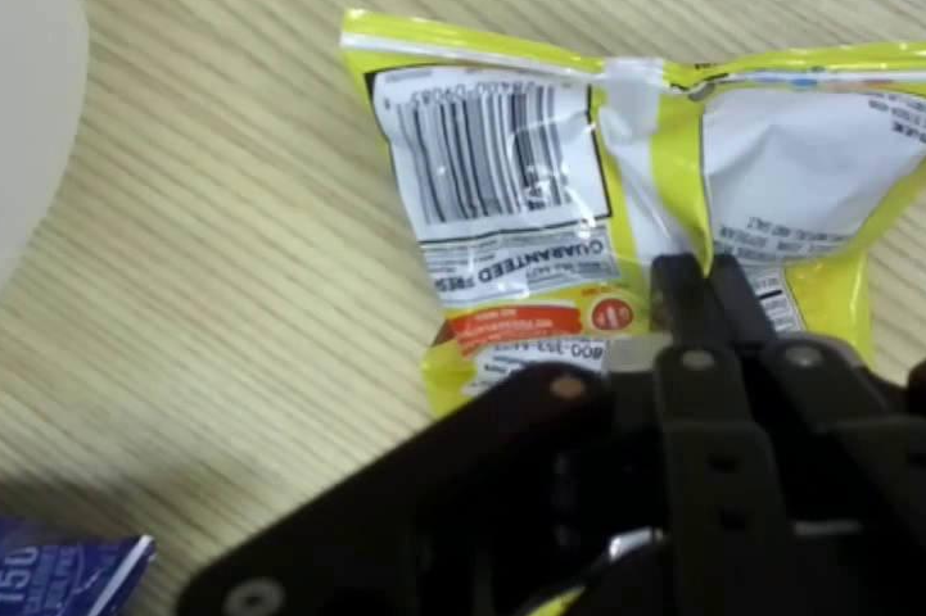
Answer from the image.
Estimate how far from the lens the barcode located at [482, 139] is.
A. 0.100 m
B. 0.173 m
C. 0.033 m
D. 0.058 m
B.
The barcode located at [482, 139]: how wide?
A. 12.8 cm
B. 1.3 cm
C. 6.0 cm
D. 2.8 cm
D.
